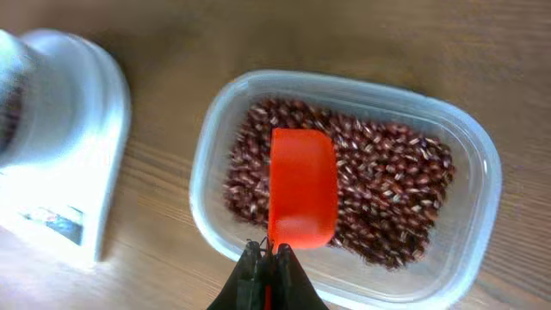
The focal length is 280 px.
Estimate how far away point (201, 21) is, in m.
0.266
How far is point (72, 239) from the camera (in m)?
0.280
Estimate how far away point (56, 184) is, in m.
0.282
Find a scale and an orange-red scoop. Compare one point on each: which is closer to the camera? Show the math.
Scale: at (56, 188), depth ≈ 28.3 cm
Orange-red scoop: at (303, 166), depth ≈ 11.0 cm
Comparison: 11.0 < 28.3
Closer: orange-red scoop
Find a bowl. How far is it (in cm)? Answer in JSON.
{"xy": [355, 284], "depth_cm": 15.7}
